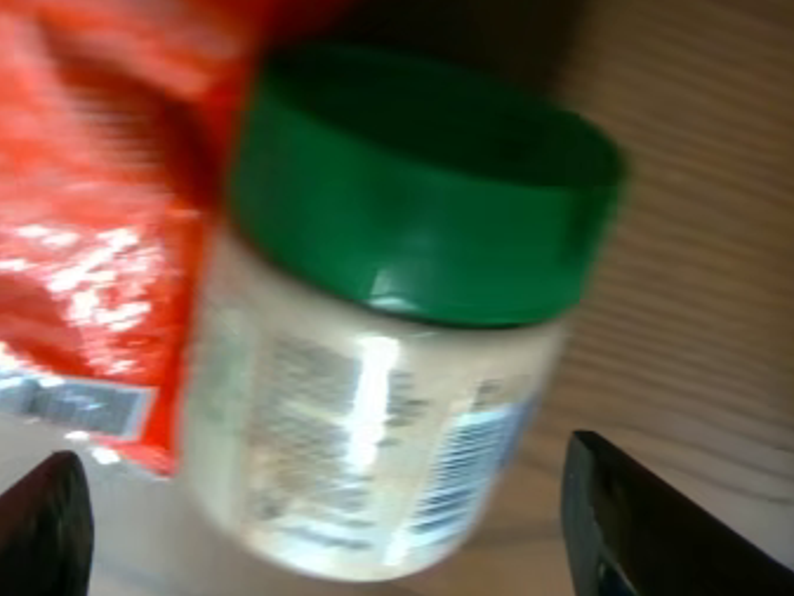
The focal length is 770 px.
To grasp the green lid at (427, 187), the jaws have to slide right.
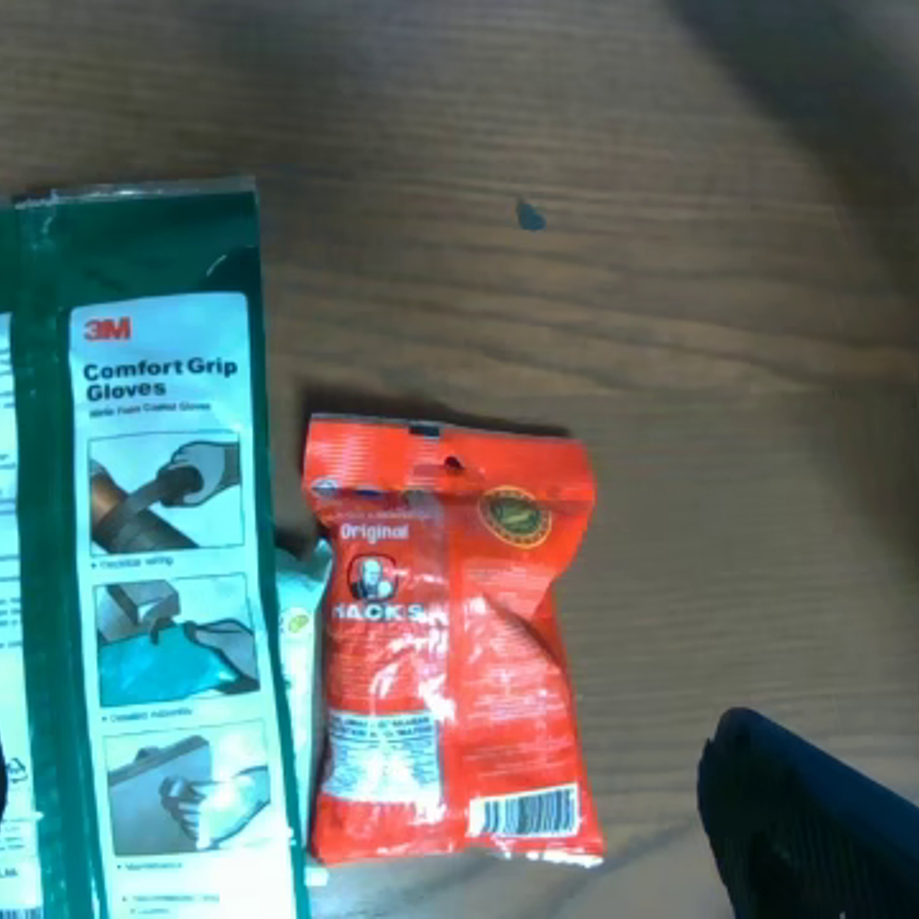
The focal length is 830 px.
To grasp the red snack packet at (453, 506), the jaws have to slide right.
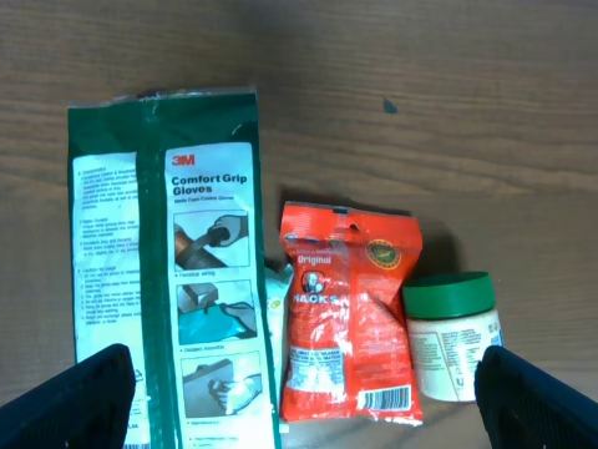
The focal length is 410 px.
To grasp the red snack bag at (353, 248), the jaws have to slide right.
